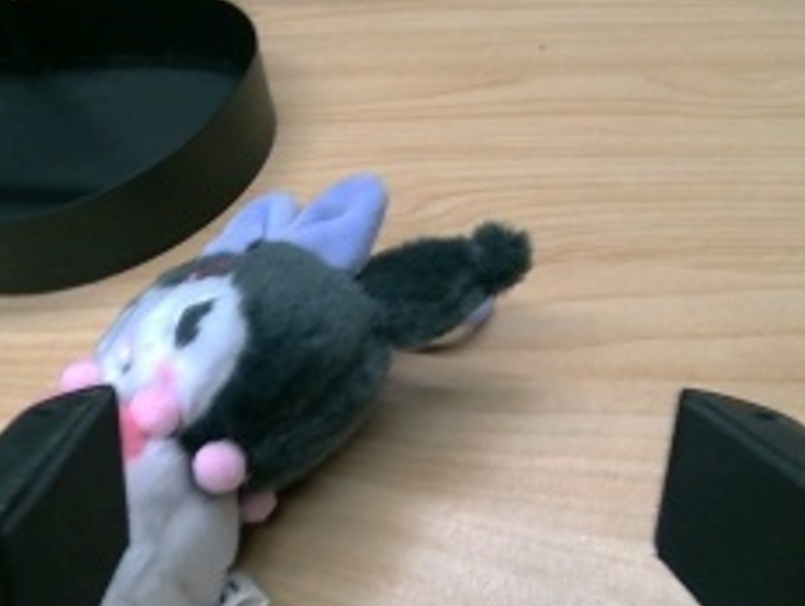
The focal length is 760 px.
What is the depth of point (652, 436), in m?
0.17
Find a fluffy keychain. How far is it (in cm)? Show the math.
Pixel: (243, 355)
Endpoints: (132, 309), (325, 460)
Span in the image = sqrt((325 - 132)^2 + (460 - 309)^2) = 245 px
Real span ≈ 5.2 cm
Distance from the camera = focal length * real span / span in the image = 760 * 5.2 / 245 = 16.1 cm
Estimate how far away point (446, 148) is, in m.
0.26
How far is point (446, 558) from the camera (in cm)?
16.7
